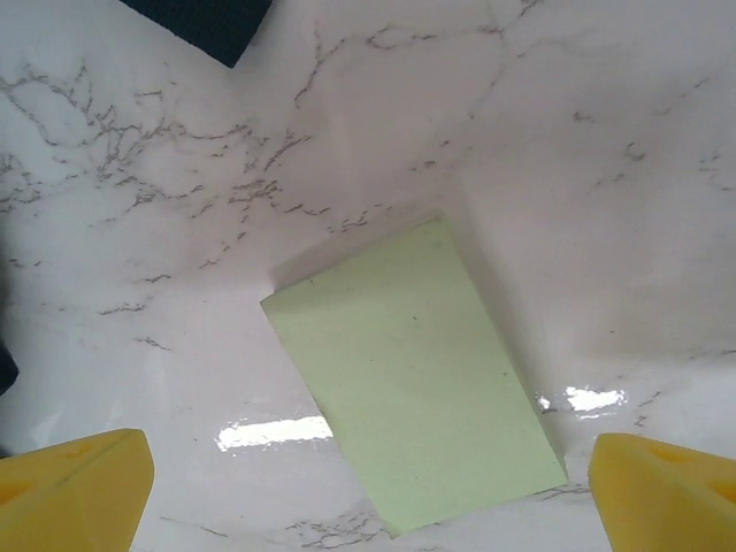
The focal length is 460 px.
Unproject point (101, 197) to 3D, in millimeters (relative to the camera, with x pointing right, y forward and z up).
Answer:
(-75, 127, 23)

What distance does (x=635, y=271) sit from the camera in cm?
10.6

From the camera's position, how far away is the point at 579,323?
112 millimetres

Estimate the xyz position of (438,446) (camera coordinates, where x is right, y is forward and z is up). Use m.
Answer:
(0.018, 0.119, -0.044)

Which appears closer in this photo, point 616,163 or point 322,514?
point 616,163

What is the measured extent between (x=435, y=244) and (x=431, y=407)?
0.042m

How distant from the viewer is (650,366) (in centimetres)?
11.1

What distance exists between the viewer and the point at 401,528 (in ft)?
0.421

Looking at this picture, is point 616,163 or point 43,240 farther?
point 43,240

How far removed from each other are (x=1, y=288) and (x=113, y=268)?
0.142ft

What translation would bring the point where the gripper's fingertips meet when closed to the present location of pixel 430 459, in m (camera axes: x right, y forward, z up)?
(0.016, 0.027, -0.012)

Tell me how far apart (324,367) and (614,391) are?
7.4 cm

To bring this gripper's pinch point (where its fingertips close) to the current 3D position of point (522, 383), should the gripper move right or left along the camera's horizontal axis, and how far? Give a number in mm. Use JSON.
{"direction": "right", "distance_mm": 38}

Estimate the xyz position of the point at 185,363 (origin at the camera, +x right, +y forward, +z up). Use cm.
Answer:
(-5.5, 13.7, -2.6)

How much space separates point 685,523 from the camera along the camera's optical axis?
0.219 ft

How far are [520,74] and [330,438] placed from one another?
10.9 cm

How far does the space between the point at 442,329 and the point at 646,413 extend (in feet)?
0.189

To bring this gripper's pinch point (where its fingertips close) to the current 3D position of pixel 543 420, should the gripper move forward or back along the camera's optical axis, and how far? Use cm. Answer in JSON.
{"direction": "forward", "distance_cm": 2.5}

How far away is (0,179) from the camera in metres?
0.132

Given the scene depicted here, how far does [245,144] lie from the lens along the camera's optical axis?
0.116 metres

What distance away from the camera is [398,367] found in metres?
0.115

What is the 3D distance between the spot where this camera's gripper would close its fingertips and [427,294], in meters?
0.038

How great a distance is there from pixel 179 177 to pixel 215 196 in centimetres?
1.1

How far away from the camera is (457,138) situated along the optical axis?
10.6cm
